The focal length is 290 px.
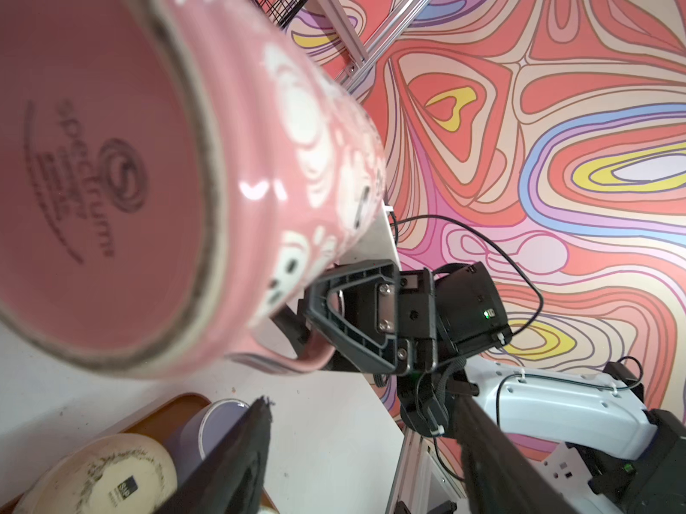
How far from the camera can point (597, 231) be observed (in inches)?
21.24

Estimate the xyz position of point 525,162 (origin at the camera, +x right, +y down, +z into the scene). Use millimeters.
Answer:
(384, -185, 576)

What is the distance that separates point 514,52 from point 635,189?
34.9cm

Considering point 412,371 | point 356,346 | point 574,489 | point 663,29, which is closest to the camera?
point 356,346

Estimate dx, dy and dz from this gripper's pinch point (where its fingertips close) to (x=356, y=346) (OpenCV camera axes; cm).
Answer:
(0.1, -0.2, 6.5)

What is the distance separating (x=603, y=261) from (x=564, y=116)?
28.3 cm

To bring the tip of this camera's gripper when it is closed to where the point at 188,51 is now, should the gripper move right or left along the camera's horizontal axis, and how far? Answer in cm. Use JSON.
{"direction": "left", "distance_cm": 3.0}

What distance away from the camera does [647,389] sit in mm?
540

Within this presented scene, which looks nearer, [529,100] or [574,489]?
[574,489]

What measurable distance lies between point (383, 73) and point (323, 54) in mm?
154

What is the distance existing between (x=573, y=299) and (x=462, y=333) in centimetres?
48.4

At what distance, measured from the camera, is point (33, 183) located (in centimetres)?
6.5

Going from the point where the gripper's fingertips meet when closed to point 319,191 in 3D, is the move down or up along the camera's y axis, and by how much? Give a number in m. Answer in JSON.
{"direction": "up", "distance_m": 0.063}

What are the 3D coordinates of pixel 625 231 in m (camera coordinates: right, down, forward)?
(0.551, -0.048, 0.522)

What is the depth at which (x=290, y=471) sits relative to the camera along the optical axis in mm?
429

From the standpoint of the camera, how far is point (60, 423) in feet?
0.968

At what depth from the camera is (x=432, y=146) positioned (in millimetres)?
648

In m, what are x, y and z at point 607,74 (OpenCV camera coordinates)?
(0.505, -0.326, 0.509)

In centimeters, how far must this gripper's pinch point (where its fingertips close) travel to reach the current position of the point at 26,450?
34.9

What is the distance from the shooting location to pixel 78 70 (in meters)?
0.053

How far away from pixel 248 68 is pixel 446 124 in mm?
684

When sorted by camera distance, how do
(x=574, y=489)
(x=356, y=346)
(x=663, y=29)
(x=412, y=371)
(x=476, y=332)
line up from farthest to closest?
1. (x=663, y=29)
2. (x=574, y=489)
3. (x=476, y=332)
4. (x=412, y=371)
5. (x=356, y=346)

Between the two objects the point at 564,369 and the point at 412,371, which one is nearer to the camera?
the point at 412,371

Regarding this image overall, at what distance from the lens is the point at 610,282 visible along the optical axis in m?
0.540

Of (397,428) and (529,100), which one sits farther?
(397,428)

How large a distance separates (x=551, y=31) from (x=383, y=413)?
842 millimetres

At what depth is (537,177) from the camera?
570mm
